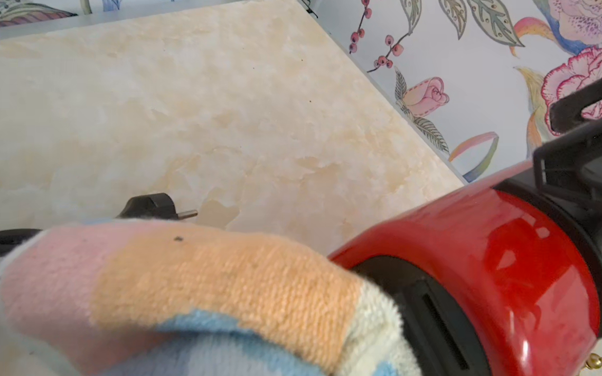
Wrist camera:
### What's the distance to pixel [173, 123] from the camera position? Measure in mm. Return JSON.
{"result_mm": 323}

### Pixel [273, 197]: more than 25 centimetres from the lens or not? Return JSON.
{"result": true}

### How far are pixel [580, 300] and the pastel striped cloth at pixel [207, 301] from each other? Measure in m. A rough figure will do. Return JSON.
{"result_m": 0.11}

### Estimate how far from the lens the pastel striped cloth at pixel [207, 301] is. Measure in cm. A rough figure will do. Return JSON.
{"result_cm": 8}

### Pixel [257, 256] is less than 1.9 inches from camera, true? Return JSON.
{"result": false}

